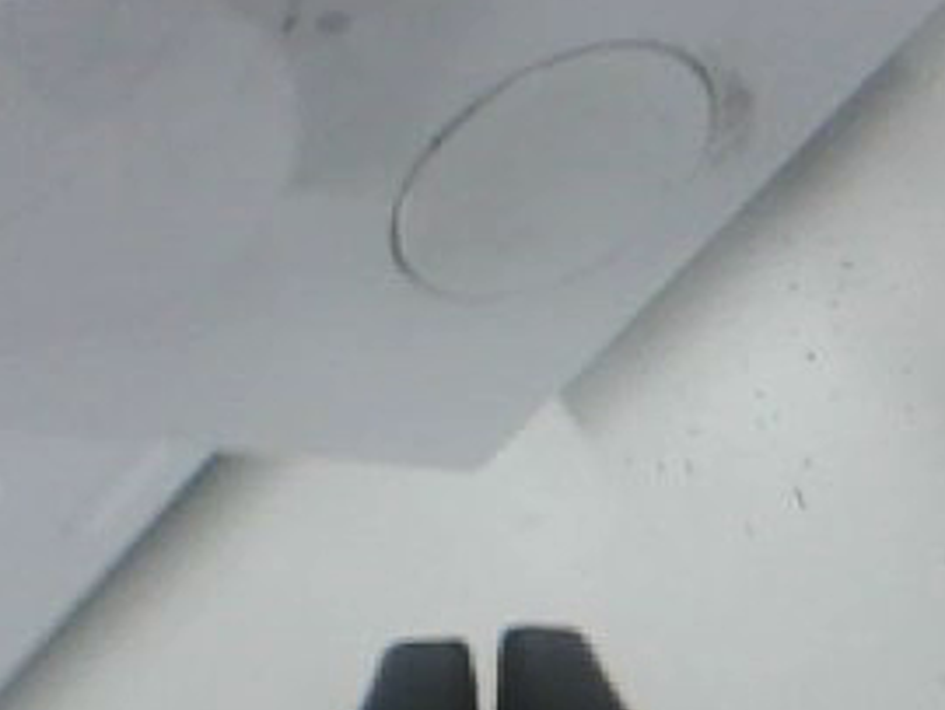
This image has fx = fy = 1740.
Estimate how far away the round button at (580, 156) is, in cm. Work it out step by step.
Real size ≈ 3.2 cm
Opposite edges: (403, 269), (704, 78)
Size in the image = √((704 − 403)² + (269 − 78)²) = 356 px
Distance from the camera = focal length × real size / size in the image = 1740 × 3.2 / 356 = 15.6 cm
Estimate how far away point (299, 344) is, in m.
0.163
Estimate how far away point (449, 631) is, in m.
0.224
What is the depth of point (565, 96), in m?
0.149
